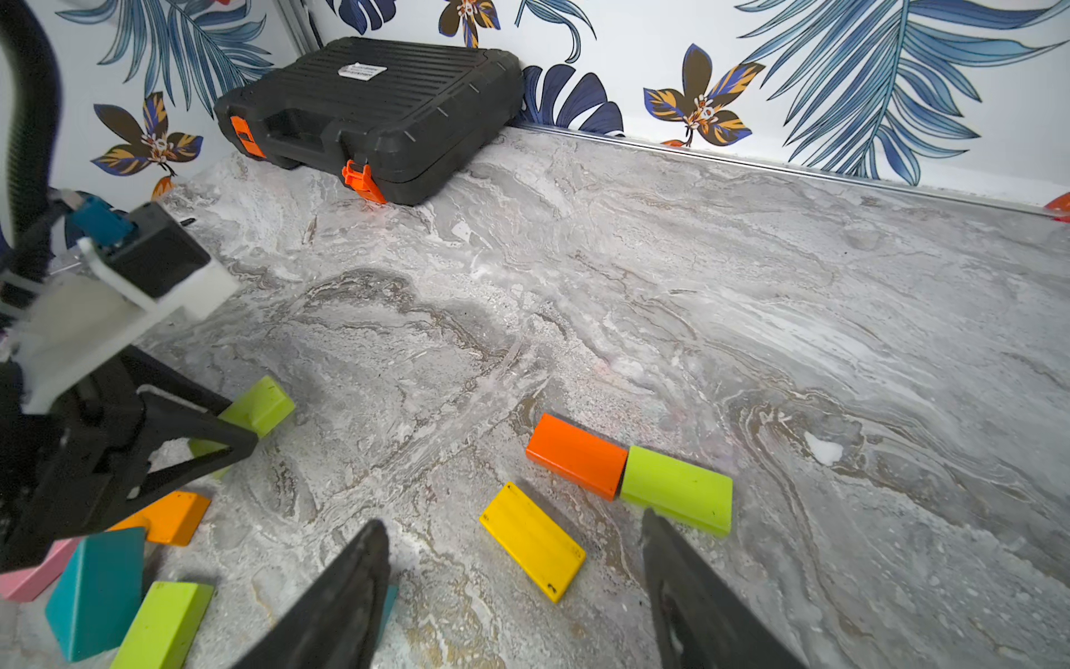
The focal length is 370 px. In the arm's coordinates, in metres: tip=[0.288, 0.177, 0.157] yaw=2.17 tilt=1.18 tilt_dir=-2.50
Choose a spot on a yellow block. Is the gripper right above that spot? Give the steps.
Yellow block: at (533, 542)
Where the gripper would land: (541, 614)
Offset right in the picture ~ -0.004 m
Offset up in the picture ~ 0.030 m
Picture right, in the arm's axes = (cos(yaw), sin(yaw)) = (cos(2.17), sin(2.17)) = (-0.564, 0.826)
Picture up, in the arm's axes = (-sin(yaw), cos(yaw)) = (-0.826, -0.564)
Move = offset right * picture right + offset up * picture up = -0.004 * (-0.564, 0.826) + 0.030 * (-0.826, -0.564) = (-0.023, -0.020) m
Target = tip + move = (0.288, 0.177) + (-0.023, -0.020) = (0.265, 0.157) m
Length of the move = sqrt((-0.023)**2 + (-0.020)**2) = 0.030 m
Lined up (within 0.02 m)? 0.030 >= 0.02, so no
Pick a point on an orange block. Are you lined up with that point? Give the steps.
Orange block: at (576, 454)
Where the gripper would land: (541, 614)
Offset right in the picture ~ 0.025 m
Offset up in the picture ~ 0.077 m
Picture right, in the arm's axes = (cos(yaw), sin(yaw)) = (cos(2.17), sin(2.17)) = (-0.564, 0.826)
Picture up, in the arm's axes = (-sin(yaw), cos(yaw)) = (-0.826, -0.564)
Move = offset right * picture right + offset up * picture up = 0.025 * (-0.564, 0.826) + 0.077 * (-0.826, -0.564) = (-0.078, -0.023) m
Target = tip + move = (0.288, 0.177) + (-0.078, -0.023) = (0.210, 0.154) m
Length of the move = sqrt((-0.078)**2 + (-0.023)**2) = 0.081 m
Lined up (within 0.02 m)? 0.081 >= 0.02, so no
